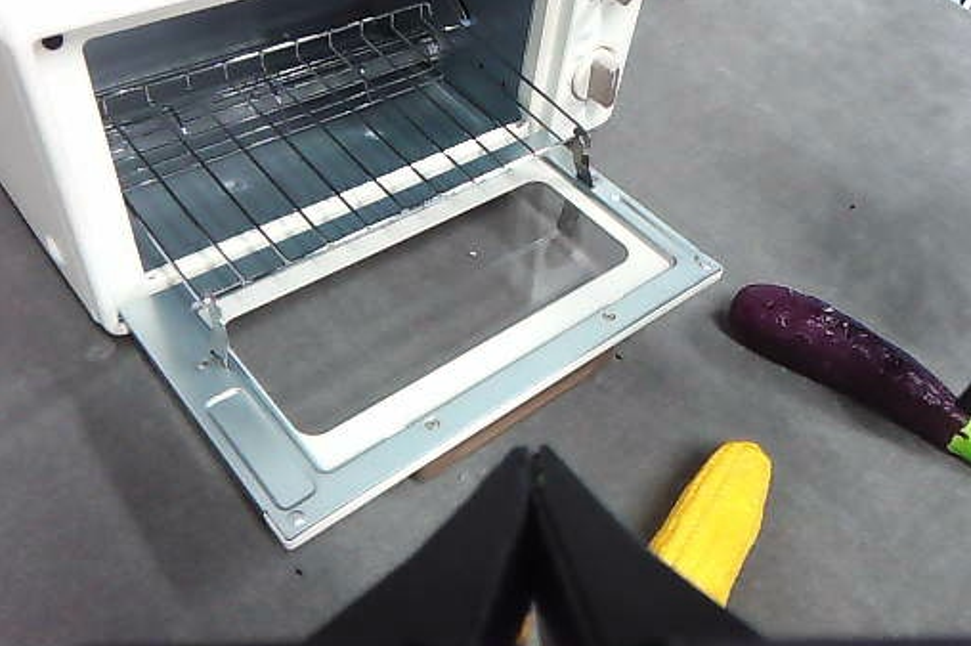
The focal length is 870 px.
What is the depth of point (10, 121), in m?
0.39
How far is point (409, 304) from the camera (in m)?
0.52
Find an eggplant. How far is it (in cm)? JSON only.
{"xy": [780, 323], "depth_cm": 51.4}
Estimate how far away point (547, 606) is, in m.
0.11
